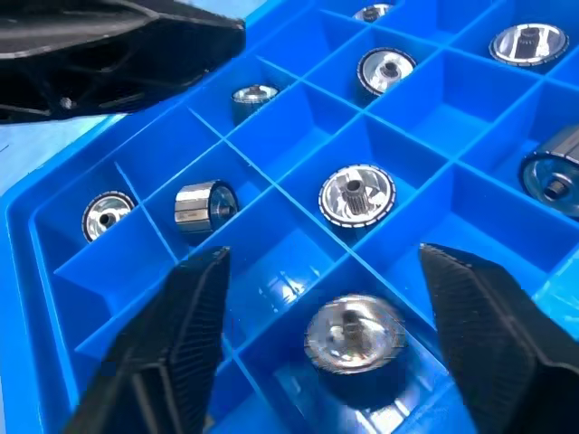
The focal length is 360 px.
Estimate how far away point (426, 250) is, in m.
0.100
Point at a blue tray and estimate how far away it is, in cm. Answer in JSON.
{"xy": [453, 130], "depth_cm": 19.3}
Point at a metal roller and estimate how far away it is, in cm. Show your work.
Position in the image: (109, 207)
Edge pixels: (82, 228), (126, 194)
Size in pixels = sqrt((126 - 82)**2 + (228 - 194)**2) = 56 px
True size ~ 3.0 cm
Depth = focal length * true size / size in pixels = 360 * 3.0 / 56 = 19.3 cm
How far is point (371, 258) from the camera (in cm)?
14.6
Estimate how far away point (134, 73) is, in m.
0.097
